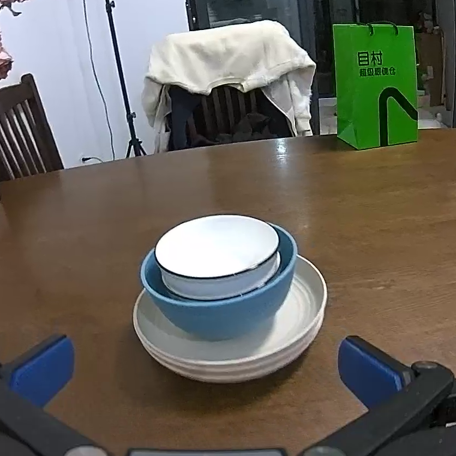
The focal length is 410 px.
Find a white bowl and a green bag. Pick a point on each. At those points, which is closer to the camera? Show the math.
White bowl: pixel (217, 256), depth ≈ 35.5 cm
Green bag: pixel (376, 84), depth ≈ 76.5 cm
Depths: 35.5 < 76.5
Answer: white bowl
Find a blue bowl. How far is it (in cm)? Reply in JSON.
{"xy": [220, 305], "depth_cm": 32.6}
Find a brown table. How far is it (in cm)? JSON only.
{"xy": [370, 232], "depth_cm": 55.5}
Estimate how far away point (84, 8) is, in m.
1.661
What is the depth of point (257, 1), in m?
1.974
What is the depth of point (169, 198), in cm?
73.0
